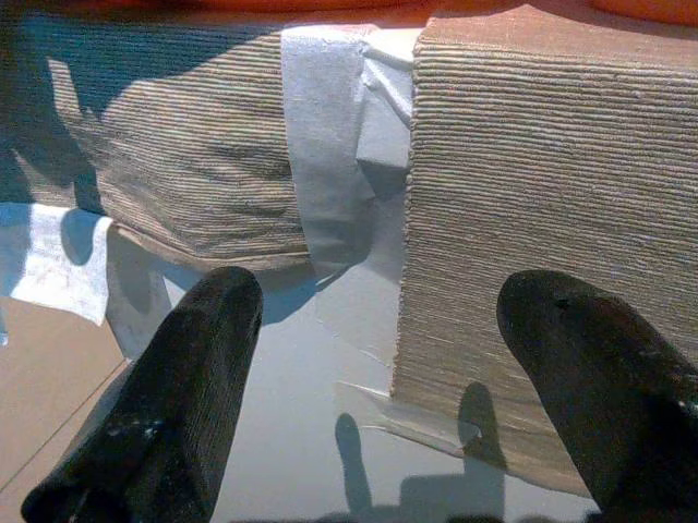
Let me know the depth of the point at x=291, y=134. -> ~13 centimetres.
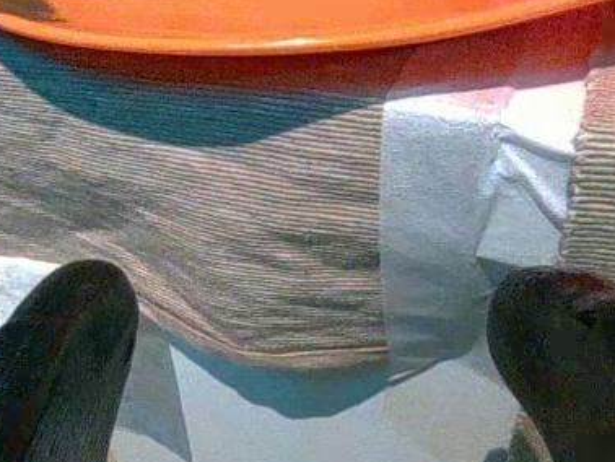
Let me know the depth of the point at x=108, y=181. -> ~18 centimetres.
